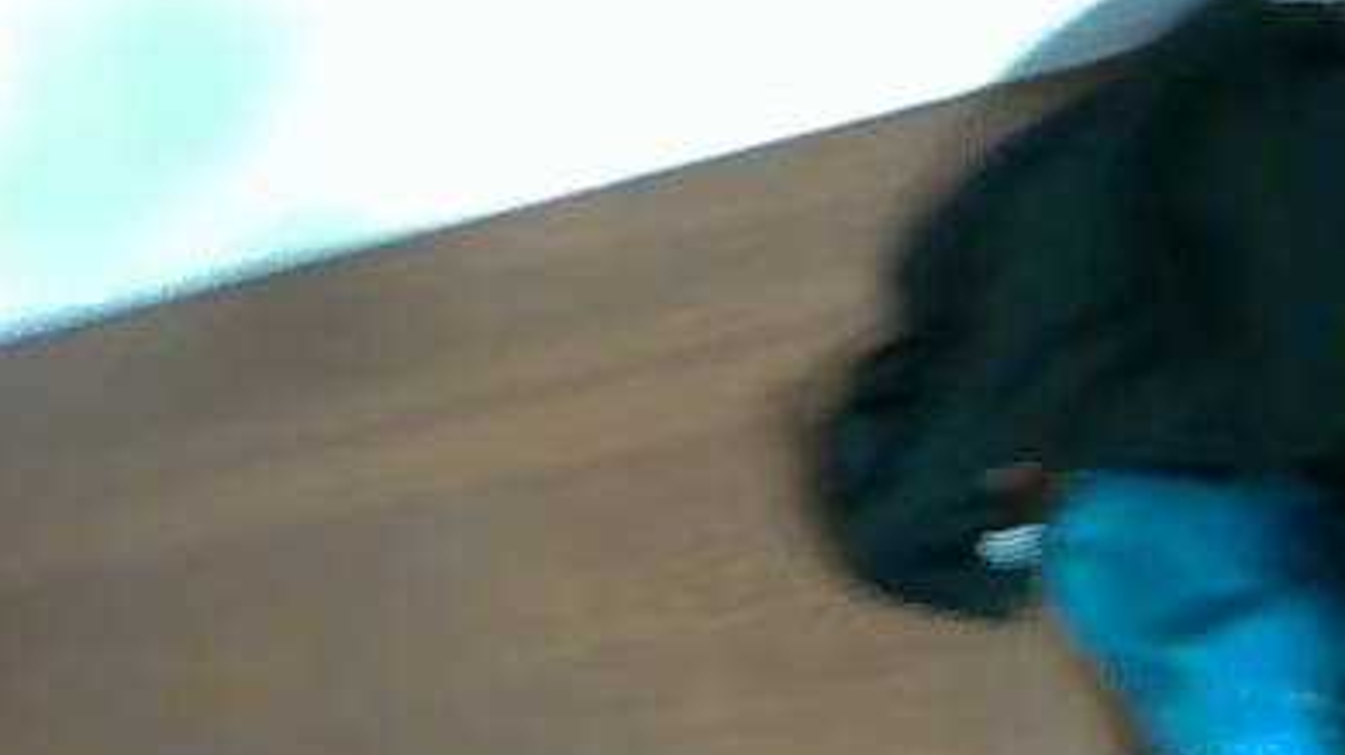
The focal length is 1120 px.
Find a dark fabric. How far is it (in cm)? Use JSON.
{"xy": [1229, 260], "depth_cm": 40.9}
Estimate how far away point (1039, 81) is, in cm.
55.9
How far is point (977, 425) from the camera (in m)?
0.457
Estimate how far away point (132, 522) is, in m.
0.575
